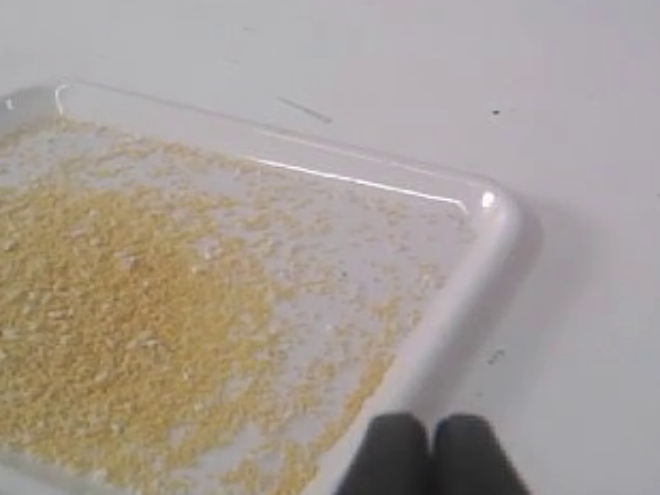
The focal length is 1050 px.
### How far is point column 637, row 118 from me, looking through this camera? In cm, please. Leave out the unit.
44.1

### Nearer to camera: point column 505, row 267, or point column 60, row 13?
point column 505, row 267

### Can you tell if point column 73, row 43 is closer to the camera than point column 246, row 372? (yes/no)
No

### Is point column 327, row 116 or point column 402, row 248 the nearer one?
point column 402, row 248

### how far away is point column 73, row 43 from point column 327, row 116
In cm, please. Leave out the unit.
15.5

